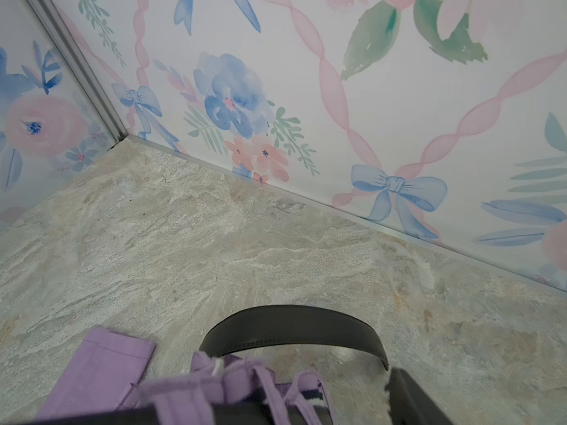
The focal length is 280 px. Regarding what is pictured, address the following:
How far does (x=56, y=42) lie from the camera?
1.966 ft

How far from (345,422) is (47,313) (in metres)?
0.45

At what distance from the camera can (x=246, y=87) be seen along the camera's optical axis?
460 millimetres

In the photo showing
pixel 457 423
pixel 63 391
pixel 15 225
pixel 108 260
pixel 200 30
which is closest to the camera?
pixel 457 423

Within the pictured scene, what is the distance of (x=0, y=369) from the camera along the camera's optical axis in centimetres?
38.8

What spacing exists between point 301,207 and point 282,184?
0.251ft

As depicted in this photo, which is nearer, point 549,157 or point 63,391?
point 549,157

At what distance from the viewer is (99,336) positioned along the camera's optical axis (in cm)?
39.4

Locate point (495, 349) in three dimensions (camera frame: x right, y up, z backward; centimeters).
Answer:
(27.6, -16.6, -33.0)

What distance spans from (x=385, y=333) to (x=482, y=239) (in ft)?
0.69

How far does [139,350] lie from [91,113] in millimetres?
571

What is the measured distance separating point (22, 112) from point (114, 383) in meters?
0.55

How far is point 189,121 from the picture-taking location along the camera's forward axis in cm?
59.5

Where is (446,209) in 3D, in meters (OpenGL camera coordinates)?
(0.251, 0.005, -0.405)

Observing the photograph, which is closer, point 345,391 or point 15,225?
point 345,391

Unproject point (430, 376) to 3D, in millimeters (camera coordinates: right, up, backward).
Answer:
(184, -191, -321)

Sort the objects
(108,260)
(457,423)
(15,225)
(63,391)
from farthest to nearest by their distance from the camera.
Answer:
(15,225) → (108,260) → (63,391) → (457,423)

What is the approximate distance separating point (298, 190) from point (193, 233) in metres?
0.21

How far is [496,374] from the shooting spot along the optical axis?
31.3 cm

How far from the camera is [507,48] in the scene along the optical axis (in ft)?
0.85

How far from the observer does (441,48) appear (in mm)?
289

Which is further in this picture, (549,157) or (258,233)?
(258,233)

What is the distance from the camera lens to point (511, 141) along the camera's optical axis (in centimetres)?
30.6
